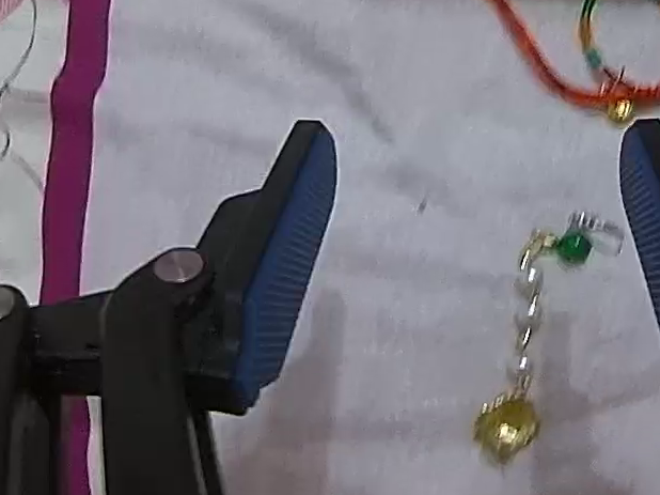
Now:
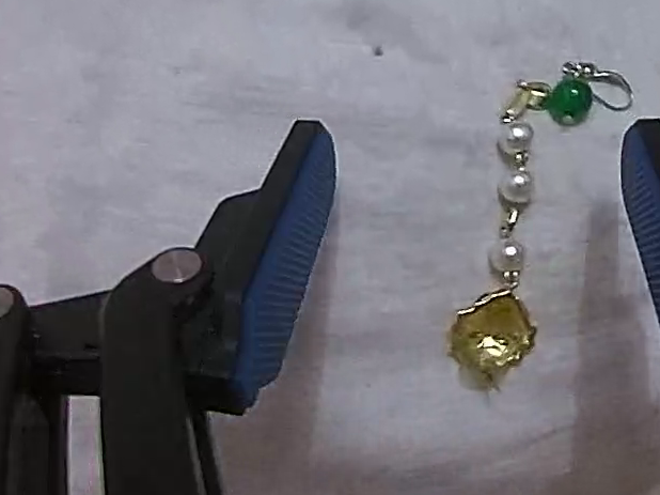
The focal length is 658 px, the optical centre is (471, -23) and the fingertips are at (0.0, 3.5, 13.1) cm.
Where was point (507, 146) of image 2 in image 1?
[523, 284]
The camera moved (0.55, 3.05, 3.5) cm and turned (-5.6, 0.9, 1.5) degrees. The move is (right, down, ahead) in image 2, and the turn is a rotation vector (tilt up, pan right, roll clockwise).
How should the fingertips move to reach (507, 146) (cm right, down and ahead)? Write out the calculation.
Match in image 1: (523, 284)
Lens distortion: too large to triangulate
Depth ~ 13.9 cm
Right of the camera = (x - centre x) * depth / focal length = (507 - 471) * 13.9 / 658 = 0.8 cm
Down from the camera = (y - centre y) * depth / focal length = (146 - (-23)) * 13.9 / 658 = 3.6 cm
From the fingertips = (right, down, depth) - fingertips = (0.8, 3.6, 13.9) - (0.0, 3.5, 13.1) = (0.8, 0.1, 0.8) cm
Between the fingers? maybe
